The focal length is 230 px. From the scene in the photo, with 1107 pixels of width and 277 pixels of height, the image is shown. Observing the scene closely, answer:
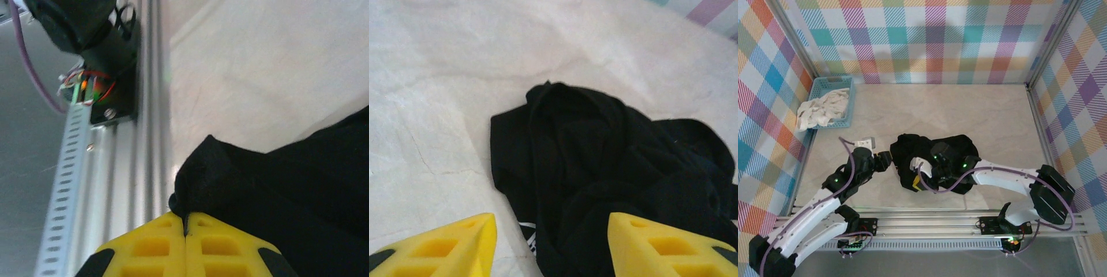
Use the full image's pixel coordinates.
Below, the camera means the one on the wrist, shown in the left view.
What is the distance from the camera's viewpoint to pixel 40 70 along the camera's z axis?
16.45 inches

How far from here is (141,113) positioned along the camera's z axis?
29.0 cm

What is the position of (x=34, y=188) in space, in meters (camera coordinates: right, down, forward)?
(-0.197, 0.066, 0.300)

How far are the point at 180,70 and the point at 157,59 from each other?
5.1 centimetres

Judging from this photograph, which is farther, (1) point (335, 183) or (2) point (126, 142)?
(2) point (126, 142)

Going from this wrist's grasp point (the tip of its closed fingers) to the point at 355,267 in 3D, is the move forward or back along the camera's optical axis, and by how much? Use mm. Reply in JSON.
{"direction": "forward", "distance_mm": 48}

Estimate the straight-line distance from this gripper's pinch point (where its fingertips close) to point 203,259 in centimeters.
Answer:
3.5

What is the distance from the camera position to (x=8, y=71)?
0.453 m

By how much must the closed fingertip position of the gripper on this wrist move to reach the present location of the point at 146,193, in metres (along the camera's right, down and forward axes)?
(-0.038, 0.022, 0.146)

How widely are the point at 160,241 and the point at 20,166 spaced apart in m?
0.344

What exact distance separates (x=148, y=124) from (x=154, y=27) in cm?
18.6

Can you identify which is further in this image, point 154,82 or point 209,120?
point 154,82

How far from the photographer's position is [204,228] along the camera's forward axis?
7.5cm

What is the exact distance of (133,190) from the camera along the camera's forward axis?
0.246m

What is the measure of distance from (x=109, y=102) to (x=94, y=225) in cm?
15.6

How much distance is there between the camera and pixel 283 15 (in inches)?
11.17

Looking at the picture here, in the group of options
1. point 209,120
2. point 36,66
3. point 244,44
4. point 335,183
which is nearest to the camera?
point 335,183

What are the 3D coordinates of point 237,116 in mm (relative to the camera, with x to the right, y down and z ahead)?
(60, -25, 244)

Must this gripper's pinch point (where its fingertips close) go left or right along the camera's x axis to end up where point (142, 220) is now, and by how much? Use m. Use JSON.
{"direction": "left", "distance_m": 0.041}

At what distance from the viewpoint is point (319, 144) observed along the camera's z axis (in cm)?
19.0

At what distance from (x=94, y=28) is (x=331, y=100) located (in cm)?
25.7

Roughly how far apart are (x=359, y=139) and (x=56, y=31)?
302 millimetres

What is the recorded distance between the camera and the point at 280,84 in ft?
0.801

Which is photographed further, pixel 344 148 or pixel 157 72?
pixel 157 72

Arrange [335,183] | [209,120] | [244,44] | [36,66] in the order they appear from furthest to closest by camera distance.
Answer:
[36,66]
[244,44]
[209,120]
[335,183]

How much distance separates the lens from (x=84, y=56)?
0.283m

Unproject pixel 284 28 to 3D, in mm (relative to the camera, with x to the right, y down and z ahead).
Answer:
(126, -135, 275)
